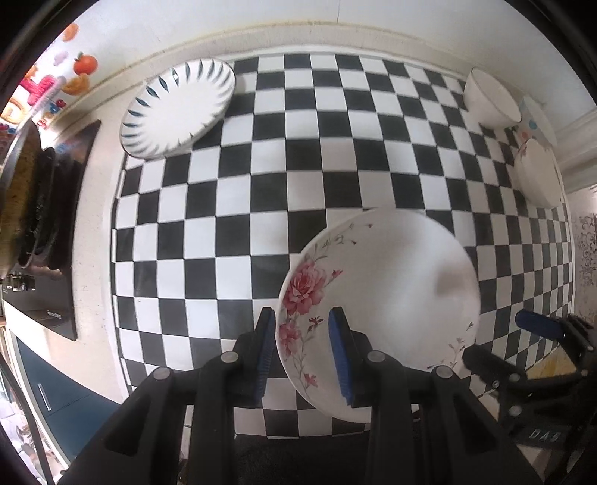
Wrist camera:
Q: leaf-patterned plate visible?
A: Yes.
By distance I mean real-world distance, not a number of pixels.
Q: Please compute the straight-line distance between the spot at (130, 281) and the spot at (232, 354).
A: About 241 millimeters.
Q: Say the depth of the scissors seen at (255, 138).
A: I don't see the scissors anywhere in the frame.
